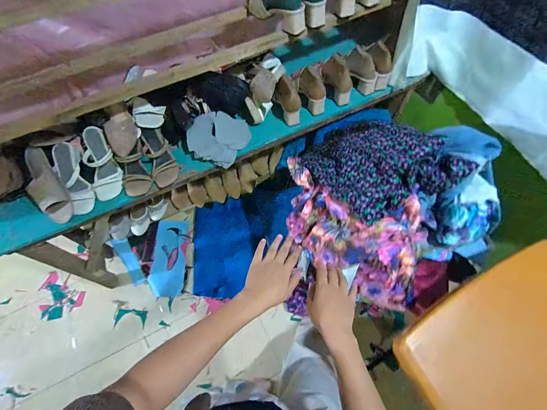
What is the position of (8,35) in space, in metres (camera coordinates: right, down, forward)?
(-0.635, -0.406, 0.631)

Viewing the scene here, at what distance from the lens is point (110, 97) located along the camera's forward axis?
0.90 meters

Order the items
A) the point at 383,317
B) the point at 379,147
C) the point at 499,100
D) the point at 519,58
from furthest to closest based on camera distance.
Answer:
the point at 383,317, the point at 499,100, the point at 519,58, the point at 379,147

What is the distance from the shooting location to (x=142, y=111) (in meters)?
0.82

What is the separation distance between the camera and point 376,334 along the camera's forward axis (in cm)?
112.9

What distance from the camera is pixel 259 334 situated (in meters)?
1.16

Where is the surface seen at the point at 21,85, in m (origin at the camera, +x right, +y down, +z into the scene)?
(-0.712, -0.336, 0.744)

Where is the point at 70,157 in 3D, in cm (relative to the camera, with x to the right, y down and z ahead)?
(-60.8, -14.1, 79.0)

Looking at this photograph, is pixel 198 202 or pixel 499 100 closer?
pixel 499 100

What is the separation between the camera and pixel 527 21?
0.72m

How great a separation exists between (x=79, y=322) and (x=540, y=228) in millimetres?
1923

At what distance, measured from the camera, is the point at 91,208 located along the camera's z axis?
0.80 m

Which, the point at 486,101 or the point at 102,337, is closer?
the point at 486,101

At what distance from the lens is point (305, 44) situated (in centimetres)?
106.3

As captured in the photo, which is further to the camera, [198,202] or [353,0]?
[198,202]

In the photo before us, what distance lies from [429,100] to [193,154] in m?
0.95

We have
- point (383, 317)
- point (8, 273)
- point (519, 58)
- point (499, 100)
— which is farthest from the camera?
point (8, 273)

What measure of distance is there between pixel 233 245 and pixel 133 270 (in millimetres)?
517

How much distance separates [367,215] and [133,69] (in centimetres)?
88.1

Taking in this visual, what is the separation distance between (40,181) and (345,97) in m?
0.99

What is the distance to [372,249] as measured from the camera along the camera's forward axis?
646mm

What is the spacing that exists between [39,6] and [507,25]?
4.083 feet

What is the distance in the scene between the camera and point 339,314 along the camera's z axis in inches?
17.57
